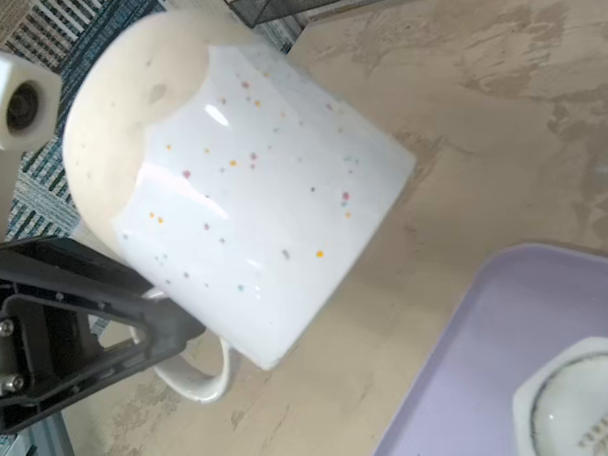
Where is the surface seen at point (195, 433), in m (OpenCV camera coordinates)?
(-0.106, 0.187, 0.426)

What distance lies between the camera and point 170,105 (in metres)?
0.133

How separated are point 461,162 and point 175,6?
22.11 inches

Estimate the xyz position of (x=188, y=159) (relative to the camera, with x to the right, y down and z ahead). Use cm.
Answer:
(-3.3, -1.8, 13.1)

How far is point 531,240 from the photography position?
320 mm

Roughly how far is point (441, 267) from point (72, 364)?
0.264 meters

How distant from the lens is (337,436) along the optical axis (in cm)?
32.8

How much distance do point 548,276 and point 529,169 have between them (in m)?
0.092

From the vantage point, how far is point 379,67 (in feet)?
1.902

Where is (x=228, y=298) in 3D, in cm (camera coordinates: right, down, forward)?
(-2.3, 2.1, 13.9)

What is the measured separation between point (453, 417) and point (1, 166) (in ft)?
0.898

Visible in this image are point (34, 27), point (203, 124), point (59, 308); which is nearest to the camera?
point (203, 124)

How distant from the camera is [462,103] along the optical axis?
44.6 cm

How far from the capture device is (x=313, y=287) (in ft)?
0.432

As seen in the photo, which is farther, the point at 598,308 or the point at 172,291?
the point at 598,308

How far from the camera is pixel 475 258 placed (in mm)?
340

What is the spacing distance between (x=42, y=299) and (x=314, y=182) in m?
0.116

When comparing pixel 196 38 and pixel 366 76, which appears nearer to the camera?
pixel 196 38

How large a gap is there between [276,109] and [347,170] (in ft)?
0.088

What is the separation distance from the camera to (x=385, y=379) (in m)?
0.329

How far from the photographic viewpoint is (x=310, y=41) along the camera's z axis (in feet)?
2.535

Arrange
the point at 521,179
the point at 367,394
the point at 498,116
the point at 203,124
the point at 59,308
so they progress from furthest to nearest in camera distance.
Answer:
1. the point at 498,116
2. the point at 521,179
3. the point at 367,394
4. the point at 59,308
5. the point at 203,124

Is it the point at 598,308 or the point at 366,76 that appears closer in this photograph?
the point at 598,308
